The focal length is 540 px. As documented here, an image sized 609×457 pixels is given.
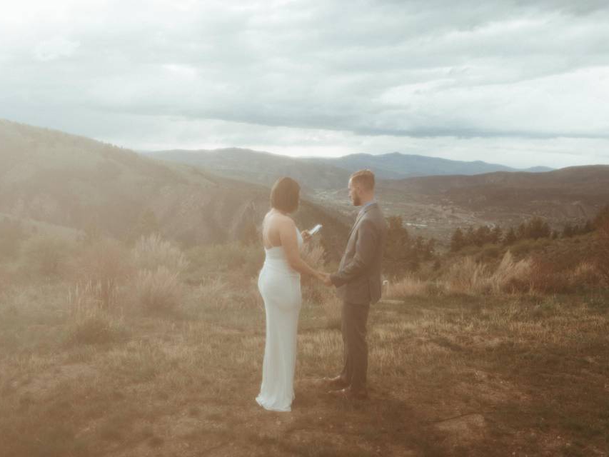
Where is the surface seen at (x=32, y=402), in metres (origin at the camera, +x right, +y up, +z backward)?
(-2.59, -1.66, -5.20)

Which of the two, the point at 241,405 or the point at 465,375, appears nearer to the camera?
the point at 241,405

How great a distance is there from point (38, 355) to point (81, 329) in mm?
647

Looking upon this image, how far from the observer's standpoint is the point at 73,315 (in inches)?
311

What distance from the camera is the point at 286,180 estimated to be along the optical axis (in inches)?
186

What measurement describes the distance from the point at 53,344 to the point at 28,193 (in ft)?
165

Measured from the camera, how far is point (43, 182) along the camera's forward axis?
174 feet

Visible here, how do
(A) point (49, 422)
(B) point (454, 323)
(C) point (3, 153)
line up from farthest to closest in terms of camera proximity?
(C) point (3, 153) → (B) point (454, 323) → (A) point (49, 422)

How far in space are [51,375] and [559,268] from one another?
13.4 metres

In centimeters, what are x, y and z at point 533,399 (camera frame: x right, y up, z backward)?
(233, -174, -546)

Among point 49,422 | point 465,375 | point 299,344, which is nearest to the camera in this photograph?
point 49,422

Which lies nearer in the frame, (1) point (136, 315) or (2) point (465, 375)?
(2) point (465, 375)

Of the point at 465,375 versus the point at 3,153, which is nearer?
the point at 465,375

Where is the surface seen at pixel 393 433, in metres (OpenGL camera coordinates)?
(0.76, -1.76, -4.65)

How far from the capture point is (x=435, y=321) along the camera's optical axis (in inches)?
347

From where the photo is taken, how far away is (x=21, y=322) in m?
8.12

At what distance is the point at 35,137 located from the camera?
63.2 metres

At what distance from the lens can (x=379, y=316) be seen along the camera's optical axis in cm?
953

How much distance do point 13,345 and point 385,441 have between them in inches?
200

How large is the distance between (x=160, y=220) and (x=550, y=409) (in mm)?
47461

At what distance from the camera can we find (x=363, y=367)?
205 inches

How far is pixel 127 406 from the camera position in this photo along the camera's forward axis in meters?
5.12

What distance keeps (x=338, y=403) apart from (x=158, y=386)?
1897 mm
